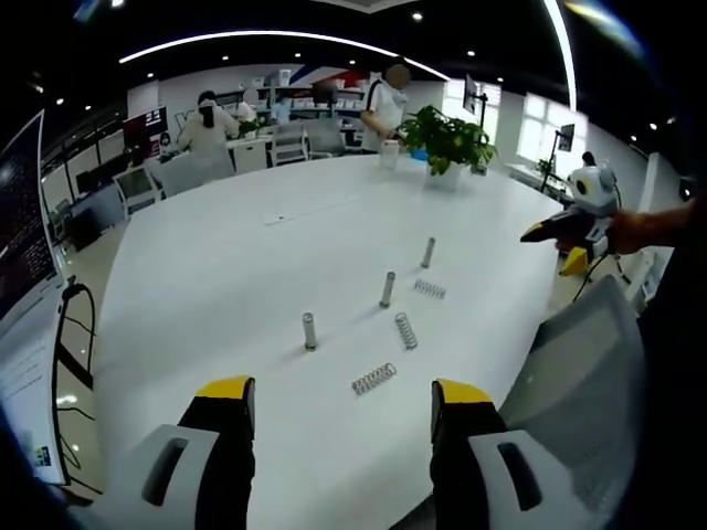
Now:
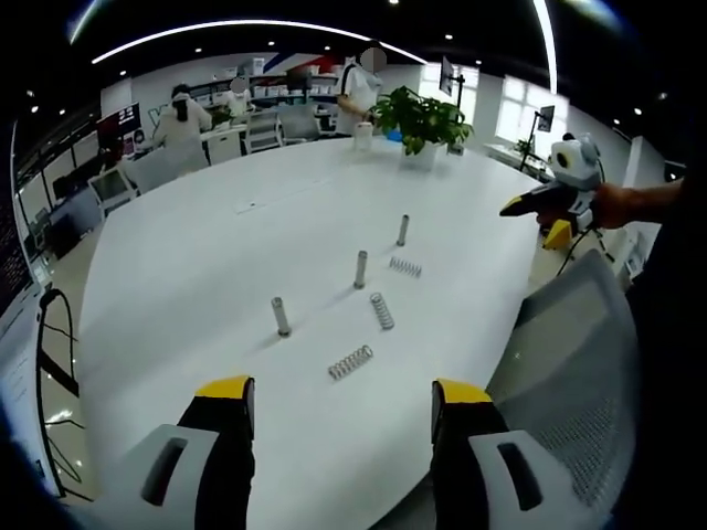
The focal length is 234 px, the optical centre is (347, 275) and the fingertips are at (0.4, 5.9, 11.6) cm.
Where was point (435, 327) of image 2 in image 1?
[456, 348]
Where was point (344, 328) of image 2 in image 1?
[369, 345]
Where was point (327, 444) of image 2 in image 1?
[345, 454]
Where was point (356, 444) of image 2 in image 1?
[373, 455]
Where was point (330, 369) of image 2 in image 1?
[354, 384]
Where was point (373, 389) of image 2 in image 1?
[394, 405]
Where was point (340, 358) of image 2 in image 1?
[364, 374]
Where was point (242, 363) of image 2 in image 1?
[264, 373]
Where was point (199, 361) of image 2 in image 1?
[221, 369]
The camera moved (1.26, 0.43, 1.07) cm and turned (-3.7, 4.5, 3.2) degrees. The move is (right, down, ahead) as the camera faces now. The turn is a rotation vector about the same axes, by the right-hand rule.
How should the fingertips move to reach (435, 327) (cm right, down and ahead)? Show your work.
Match in image 1: (456, 348)
Lens distortion: too large to triangulate
Depth by eye ≈ 28.5 cm
Right of the camera ≈ 11.6 cm
Down from the camera ≈ 6.8 cm
Offset = (right, down, depth) − fingertips = (11.6, 6.8, 28.5) − (0.4, 5.9, 11.6) = (11.2, 0.9, 16.9) cm
Between the fingers? no
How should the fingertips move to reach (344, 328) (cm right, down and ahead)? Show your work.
Match in image 1: (369, 345)
Lens distortion: small
With the camera's turn undone = (369, 345) rotated by (3.7, -4.5, -3.2) degrees = (354, 328)
Parallax in x = 354 − 344 = 10 px
Pixels from centre = 354 − 347 = 7 px
Depth = (focal length × move right − pixels from centre × move ahead) / parallax = (234 × 1.26 − 7 × 1.07) / 10 = (294.84 − 7.49) / 10 = 287.35 / 10 = 28.7 cm
Right of the camera ≈ -0.4 cm
Down from the camera ≈ 6.7 cm
Offset = (right, down, depth) − fingertips = (-0.4, 6.7, 28.7) − (0.4, 5.9, 11.6) = (-0.8, 0.8, 17.1) cm
Between the fingers? no
